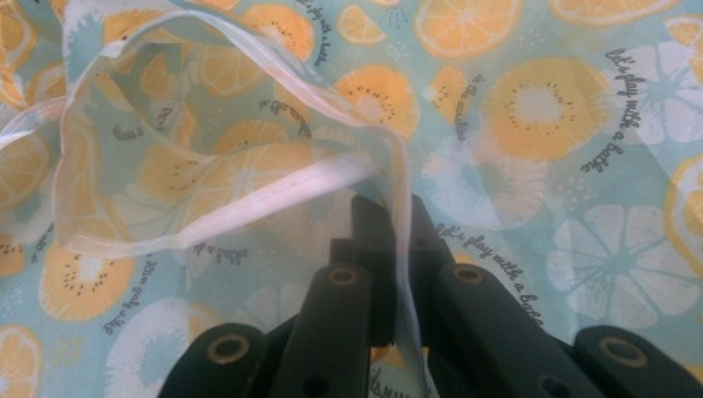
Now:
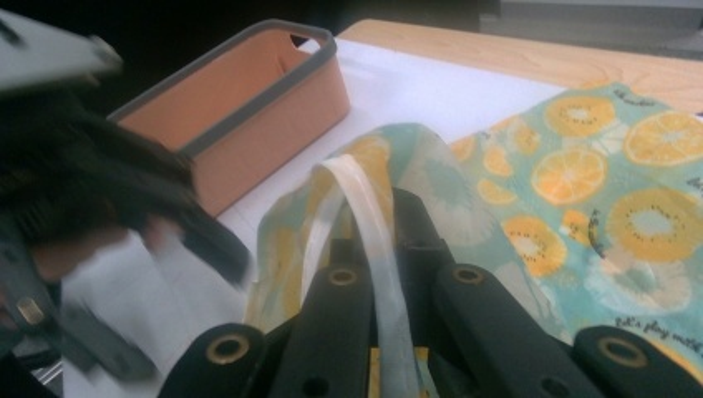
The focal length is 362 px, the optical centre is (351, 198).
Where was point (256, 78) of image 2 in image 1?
out of view
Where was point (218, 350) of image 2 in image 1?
on the gripper
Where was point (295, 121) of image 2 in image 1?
out of view
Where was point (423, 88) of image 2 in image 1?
out of view
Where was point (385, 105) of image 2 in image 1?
out of view
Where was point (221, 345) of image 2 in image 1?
on the gripper
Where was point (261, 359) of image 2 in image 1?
on the gripper
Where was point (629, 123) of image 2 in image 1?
out of view
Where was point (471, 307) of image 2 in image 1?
on the gripper
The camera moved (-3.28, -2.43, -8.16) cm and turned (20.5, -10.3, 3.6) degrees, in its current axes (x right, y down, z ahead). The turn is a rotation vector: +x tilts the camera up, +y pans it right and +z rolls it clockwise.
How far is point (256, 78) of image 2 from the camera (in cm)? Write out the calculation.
Match in image 1: out of view, so can't triangulate
Depth ≈ 50.0 cm
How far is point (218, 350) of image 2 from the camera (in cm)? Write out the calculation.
Match in image 1: it moves with the camera, so can't triangulate
Depth ≈ 5.8 cm
